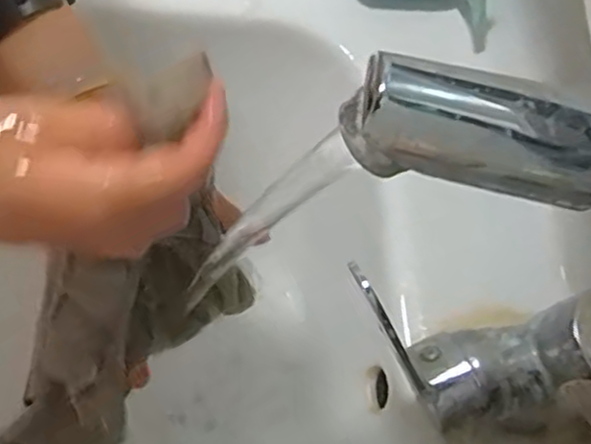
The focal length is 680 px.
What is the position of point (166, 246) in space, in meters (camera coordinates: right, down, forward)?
(-0.067, 0.012, 0.340)

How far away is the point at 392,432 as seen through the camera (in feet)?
1.276

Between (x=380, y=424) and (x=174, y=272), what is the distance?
0.479 feet

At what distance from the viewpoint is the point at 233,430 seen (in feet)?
1.509

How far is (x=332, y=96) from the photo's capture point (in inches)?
17.84

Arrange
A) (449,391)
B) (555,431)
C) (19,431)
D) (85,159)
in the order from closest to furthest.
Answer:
(85,159), (449,391), (19,431), (555,431)

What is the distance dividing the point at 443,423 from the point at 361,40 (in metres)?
0.312

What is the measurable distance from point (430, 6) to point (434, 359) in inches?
10.29

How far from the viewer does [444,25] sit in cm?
48.3

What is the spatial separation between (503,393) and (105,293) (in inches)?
6.83

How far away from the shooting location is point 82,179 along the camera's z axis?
8.83 inches

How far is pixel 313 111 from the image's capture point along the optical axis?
0.457 m

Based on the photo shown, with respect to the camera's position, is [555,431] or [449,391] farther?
[555,431]

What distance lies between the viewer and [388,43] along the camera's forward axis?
1.658 feet

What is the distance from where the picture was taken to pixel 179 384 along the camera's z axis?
0.463m

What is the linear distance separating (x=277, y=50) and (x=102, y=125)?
24.8 centimetres

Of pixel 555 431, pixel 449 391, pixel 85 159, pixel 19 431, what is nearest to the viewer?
pixel 85 159

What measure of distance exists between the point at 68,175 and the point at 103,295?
0.325 ft

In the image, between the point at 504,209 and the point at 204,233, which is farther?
the point at 504,209

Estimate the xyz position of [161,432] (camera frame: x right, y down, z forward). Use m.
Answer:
(-0.091, 0.137, 0.453)

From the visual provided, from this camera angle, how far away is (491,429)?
0.372 meters

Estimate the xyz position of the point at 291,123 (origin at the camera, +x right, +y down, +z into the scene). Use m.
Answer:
(-0.005, -0.068, 0.462)
